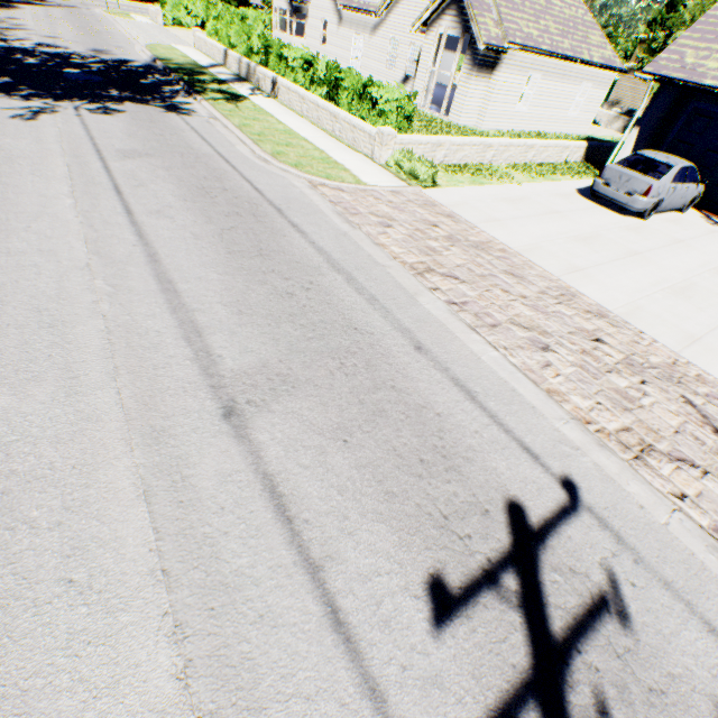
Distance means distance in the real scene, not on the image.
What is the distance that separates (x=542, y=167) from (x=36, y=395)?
17193 millimetres

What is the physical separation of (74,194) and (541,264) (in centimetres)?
942

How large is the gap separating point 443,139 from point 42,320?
12.0 meters

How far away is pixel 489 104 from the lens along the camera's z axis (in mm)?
17984

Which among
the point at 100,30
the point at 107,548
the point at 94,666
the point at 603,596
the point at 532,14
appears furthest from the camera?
the point at 100,30

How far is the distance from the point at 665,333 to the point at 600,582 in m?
5.46

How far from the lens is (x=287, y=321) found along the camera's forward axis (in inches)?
200

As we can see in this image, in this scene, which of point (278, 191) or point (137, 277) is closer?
point (137, 277)

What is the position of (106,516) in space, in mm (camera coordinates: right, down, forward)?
(-2077, 1294, 2947)

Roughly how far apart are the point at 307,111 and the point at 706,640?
652 inches

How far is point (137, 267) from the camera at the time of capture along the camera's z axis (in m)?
5.40

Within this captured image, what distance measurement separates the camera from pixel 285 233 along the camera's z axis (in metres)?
6.93

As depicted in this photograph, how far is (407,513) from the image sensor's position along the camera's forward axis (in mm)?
3373

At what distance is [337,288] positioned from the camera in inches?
231

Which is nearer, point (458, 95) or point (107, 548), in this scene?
point (107, 548)

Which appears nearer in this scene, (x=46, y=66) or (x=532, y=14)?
(x=46, y=66)

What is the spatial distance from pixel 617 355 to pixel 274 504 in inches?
225

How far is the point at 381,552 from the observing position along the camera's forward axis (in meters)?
3.09

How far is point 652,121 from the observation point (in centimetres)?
1404

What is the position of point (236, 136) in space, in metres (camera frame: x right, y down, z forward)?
(-3.76, -6.81, 10.98)

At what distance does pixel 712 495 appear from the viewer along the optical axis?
4.09 meters

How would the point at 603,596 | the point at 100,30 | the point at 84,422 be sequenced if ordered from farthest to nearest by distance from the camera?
the point at 100,30, the point at 84,422, the point at 603,596

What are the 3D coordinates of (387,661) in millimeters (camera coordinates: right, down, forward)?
(205, 2166, 2572)
